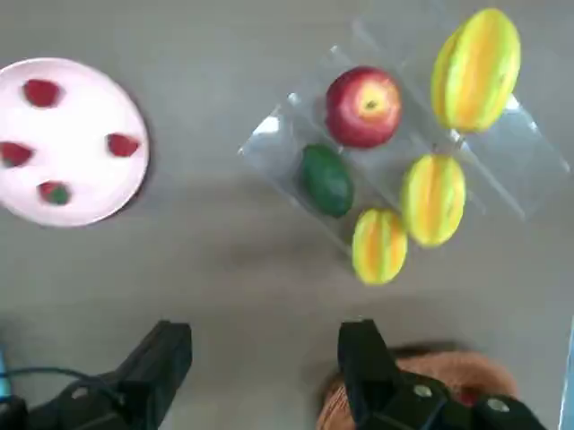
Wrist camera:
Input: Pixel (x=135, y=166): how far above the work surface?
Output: 1.5 centimetres
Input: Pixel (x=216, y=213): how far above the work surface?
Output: 0.0 centimetres
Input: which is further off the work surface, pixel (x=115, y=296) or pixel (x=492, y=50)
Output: pixel (x=492, y=50)
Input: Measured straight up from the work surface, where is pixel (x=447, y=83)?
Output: 19.3 centimetres
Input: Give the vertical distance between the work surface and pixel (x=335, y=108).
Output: 14.9 centimetres
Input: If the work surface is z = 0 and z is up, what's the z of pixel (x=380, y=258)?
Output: 9.0 centimetres
